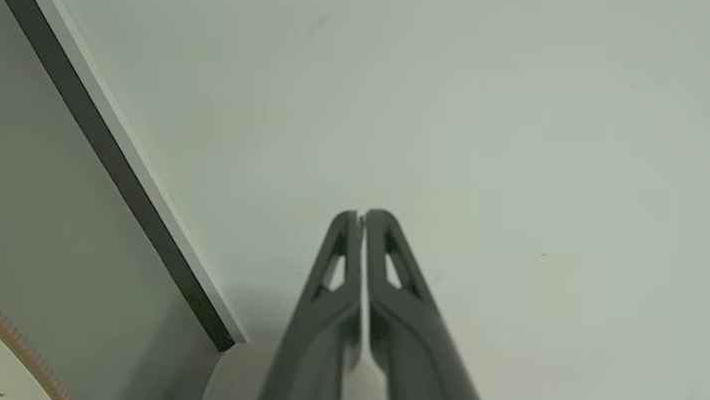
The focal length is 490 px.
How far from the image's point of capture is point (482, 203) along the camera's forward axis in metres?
0.704

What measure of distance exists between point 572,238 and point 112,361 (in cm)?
68.4

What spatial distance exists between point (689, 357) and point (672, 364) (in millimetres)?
30

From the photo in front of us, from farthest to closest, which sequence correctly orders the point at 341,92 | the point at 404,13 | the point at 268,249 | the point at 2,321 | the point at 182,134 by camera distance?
the point at 268,249 > the point at 182,134 > the point at 341,92 > the point at 404,13 > the point at 2,321

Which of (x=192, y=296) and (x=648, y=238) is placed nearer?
(x=648, y=238)

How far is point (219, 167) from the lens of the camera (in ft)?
2.333

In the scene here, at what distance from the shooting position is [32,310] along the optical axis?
575 mm

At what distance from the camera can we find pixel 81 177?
675 mm

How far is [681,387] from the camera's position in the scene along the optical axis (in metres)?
0.881

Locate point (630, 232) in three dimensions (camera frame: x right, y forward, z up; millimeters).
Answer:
(397, 705, -47)

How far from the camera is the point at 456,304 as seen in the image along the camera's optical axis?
82.2 centimetres

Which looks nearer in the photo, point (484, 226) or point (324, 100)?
point (324, 100)

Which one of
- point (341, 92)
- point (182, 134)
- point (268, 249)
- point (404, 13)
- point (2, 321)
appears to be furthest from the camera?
point (268, 249)

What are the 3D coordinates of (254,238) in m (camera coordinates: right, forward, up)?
(-0.162, 0.782, -0.061)

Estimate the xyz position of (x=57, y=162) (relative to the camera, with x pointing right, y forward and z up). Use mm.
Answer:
(-396, 639, 50)

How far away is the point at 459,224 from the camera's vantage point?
2.391ft

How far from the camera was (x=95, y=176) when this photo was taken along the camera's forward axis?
0.700 meters

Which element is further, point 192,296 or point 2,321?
point 192,296

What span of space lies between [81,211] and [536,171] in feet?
2.062

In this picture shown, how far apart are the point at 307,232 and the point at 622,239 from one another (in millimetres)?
468

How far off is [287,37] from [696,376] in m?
0.895

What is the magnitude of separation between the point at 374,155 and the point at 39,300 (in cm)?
45.8

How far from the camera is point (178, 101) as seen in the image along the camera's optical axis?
65.5 centimetres
